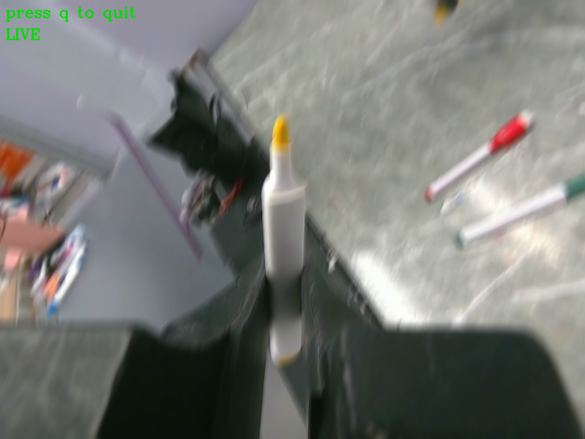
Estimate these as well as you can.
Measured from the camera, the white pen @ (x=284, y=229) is 11 cm away.
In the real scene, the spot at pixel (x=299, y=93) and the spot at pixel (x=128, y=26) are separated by 33 cm, point to point.
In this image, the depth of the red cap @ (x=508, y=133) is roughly 32 cm.
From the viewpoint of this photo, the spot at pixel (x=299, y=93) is 50 cm away.
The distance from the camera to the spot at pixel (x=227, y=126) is 55 cm.
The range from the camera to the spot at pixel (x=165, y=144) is 40 cm.
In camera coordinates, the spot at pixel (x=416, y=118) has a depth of 39 cm.
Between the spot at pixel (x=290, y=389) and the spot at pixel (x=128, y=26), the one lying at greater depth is the spot at pixel (x=128, y=26).
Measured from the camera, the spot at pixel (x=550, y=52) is 33 cm away.
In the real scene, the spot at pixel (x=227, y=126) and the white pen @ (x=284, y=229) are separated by 47 cm, point to point.
